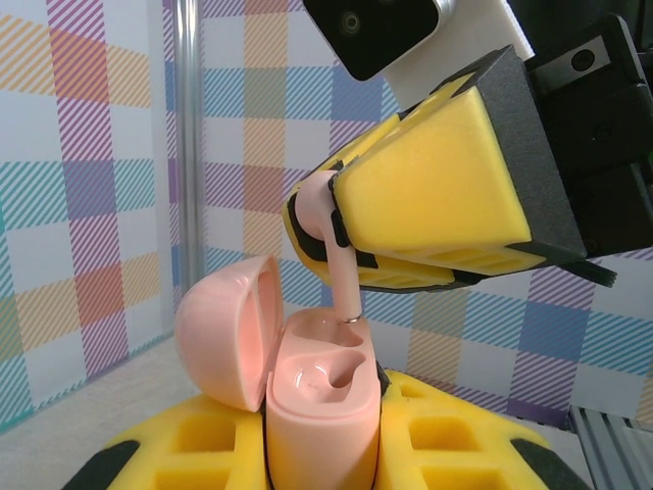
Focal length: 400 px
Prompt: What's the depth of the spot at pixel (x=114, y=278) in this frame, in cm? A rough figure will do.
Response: 69 cm.

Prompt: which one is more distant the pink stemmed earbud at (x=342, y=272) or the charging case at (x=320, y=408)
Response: The pink stemmed earbud.

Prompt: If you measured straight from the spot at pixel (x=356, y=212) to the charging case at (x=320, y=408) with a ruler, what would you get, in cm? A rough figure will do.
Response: 4 cm.

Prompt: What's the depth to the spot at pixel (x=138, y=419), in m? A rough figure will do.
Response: 0.55 m.

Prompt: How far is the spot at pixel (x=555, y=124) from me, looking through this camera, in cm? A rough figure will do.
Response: 12 cm.

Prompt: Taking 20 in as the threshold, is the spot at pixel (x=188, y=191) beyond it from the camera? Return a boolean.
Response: True

